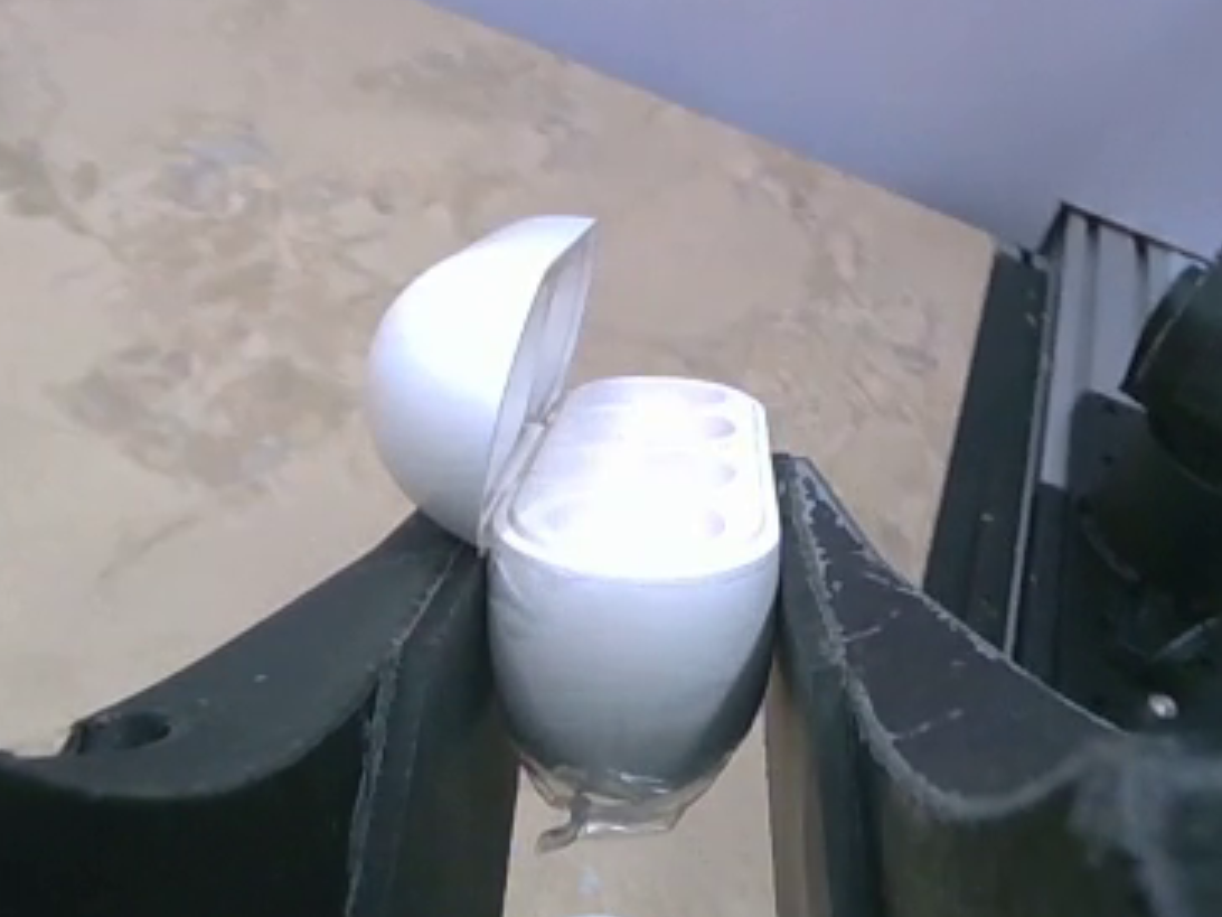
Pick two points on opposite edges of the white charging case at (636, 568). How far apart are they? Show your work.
Real size ≈ 4.8 cm
Edges: (480, 240), (725, 755)
Size in the image = √((725 - 480)² + (755 - 240)²) = 570 px
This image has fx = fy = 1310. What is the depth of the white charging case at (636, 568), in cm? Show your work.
Distance = focal length × real size / size in the image = 1310 × 4.8 / 570 = 11.0 cm
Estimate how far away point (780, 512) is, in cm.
12.2
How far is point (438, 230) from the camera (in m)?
0.576
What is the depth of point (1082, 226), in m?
0.764
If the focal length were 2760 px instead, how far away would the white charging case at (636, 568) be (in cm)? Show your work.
Distance = focal length × real size / size in the image = 2760 × 4.8 / 570 = 23.2 cm
